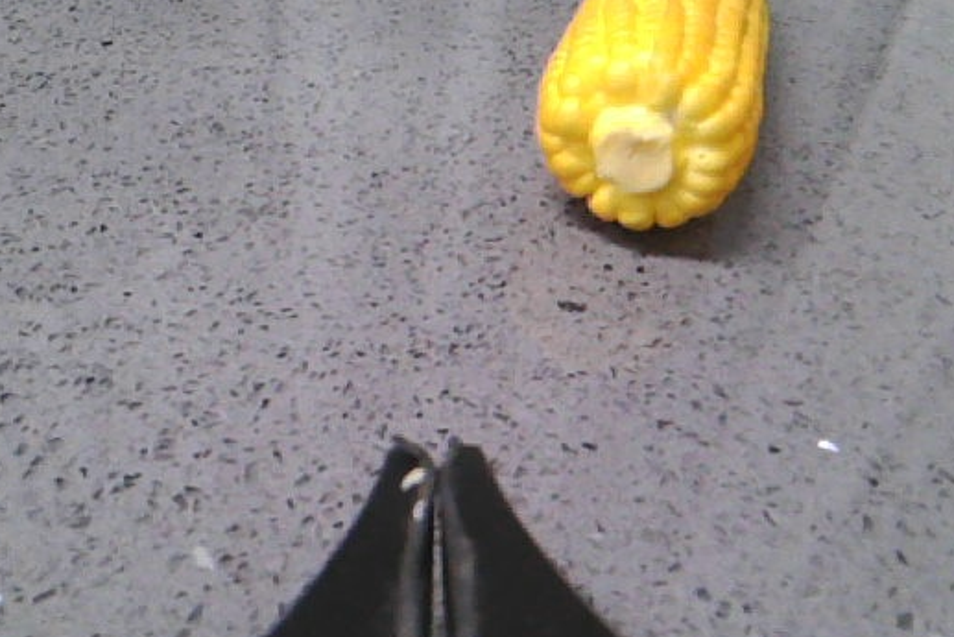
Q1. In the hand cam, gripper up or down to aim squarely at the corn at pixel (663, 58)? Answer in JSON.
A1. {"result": "up"}

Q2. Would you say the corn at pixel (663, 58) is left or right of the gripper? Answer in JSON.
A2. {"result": "right"}

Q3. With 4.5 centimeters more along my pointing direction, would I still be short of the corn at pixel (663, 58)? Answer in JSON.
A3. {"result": true}

